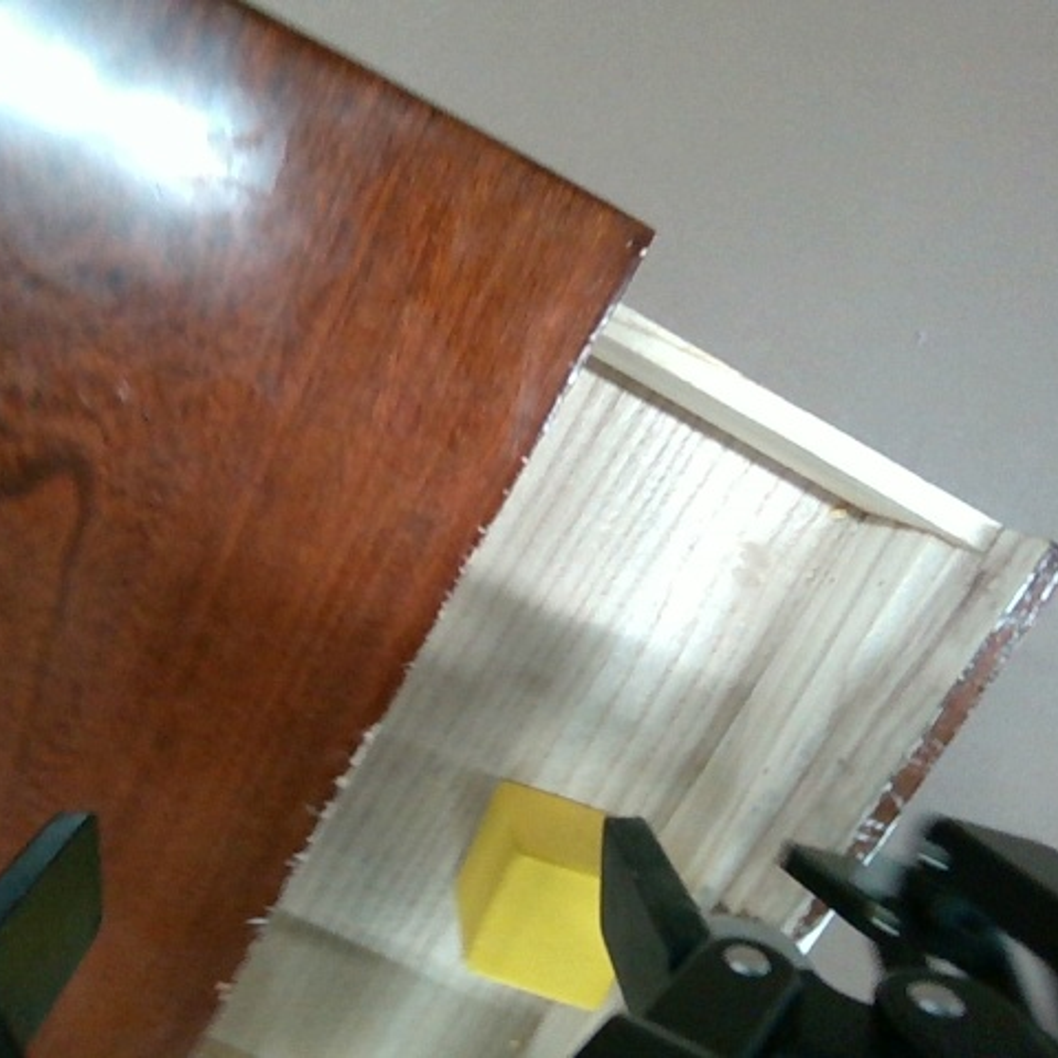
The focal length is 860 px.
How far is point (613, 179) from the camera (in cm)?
39.8
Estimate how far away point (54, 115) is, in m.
0.20
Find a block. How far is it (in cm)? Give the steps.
Pixel: (525, 887)
Endpoints: (526, 788), (537, 995)
Span in the image = √((537 − 526)² + (995 − 788)²) = 207 px
Actual span ≈ 6.8 cm
Distance = focal length × actual span / span in the image = 860 × 6.8 / 207 = 28.3 cm
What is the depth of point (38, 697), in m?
0.22
